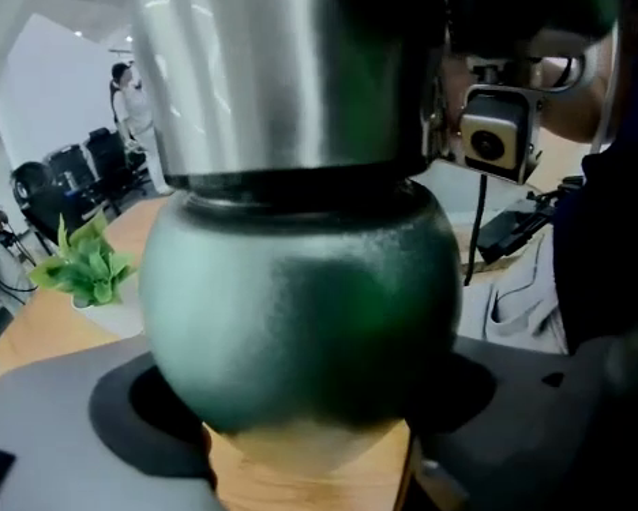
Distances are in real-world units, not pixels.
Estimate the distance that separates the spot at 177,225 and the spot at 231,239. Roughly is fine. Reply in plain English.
The straight-line distance between the spot at 177,225 and the spot at 231,239 is 3 centimeters.
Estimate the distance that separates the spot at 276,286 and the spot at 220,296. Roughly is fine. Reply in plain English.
The straight-line distance between the spot at 276,286 and the spot at 220,296 is 2 centimeters.
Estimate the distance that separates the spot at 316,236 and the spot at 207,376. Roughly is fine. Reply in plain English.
The straight-line distance between the spot at 316,236 and the spot at 207,376 is 7 centimeters.
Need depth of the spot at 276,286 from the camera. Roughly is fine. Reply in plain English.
The spot at 276,286 appears at a camera distance of 6 centimeters.
